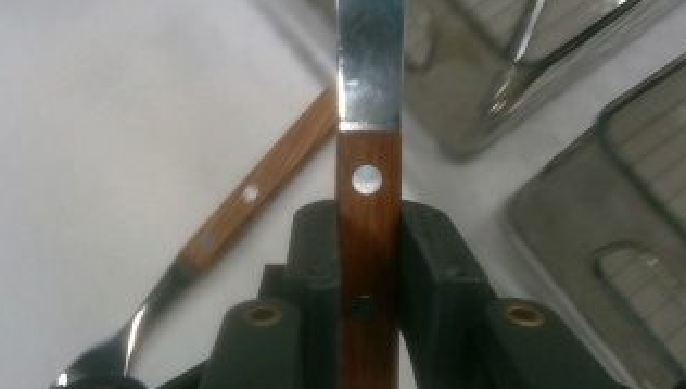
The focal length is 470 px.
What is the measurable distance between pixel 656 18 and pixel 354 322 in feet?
0.813

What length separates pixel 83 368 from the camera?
0.181 m

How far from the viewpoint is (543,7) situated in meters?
0.244

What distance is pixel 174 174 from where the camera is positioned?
0.209 m

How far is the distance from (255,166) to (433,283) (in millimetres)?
153

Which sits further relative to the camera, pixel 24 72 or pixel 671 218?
pixel 24 72

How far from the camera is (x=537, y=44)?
0.236 m

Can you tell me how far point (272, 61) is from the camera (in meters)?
0.229

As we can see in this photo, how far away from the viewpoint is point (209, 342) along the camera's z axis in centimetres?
18.7

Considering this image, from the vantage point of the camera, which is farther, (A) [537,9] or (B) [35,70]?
(A) [537,9]

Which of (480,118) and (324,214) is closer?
(324,214)

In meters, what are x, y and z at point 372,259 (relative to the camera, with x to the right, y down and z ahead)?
(0.005, 0.012, 0.087)

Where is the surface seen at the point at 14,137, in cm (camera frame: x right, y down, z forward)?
(-15.2, -2.6, 21.1)

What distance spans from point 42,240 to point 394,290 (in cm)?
17.6

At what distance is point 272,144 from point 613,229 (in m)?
0.138

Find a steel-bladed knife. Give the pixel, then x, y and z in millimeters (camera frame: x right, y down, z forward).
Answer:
(367, 196), at (4, 0, 86)

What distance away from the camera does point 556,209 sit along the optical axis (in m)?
0.170

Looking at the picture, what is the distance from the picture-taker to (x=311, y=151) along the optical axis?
205 mm
